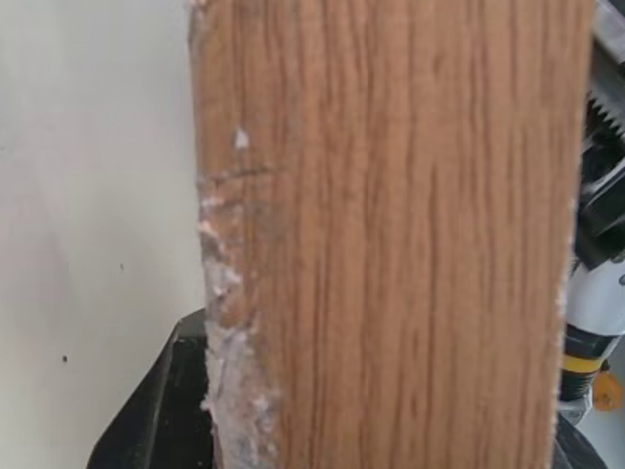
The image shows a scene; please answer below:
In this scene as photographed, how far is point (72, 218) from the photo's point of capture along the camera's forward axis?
0.200m

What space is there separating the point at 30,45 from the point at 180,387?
17.1cm

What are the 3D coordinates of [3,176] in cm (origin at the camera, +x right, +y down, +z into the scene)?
(-8.9, -1.7, 17.3)

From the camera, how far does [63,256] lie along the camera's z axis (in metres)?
0.191

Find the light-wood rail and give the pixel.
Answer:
(395, 256)

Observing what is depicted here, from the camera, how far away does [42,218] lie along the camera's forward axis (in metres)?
0.185

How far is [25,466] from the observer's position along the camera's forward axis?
15.2 cm

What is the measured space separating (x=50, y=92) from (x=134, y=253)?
64 mm

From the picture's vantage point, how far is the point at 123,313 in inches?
8.40

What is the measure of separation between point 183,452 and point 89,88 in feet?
0.639

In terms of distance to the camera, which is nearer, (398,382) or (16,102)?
(398,382)

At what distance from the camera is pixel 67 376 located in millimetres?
177

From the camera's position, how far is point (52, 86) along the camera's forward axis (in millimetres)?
206

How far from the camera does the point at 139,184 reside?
246 mm

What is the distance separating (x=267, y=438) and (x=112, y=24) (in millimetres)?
237

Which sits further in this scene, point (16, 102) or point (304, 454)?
point (16, 102)

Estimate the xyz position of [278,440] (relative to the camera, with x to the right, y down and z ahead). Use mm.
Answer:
(-3, 18, 54)
